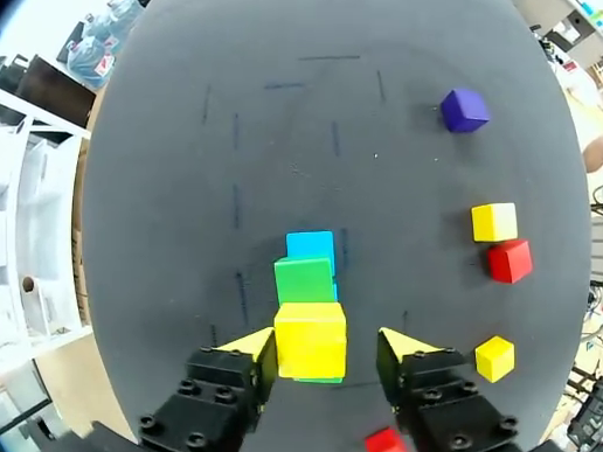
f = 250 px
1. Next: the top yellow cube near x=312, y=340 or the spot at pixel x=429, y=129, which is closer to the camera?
The top yellow cube near x=312, y=340.
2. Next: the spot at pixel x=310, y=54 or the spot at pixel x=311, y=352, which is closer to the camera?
The spot at pixel x=311, y=352.
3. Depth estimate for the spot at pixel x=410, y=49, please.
Around 0.192 metres.
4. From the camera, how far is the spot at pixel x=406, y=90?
Around 0.190 metres.
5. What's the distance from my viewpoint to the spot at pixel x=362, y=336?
Around 0.182 metres.
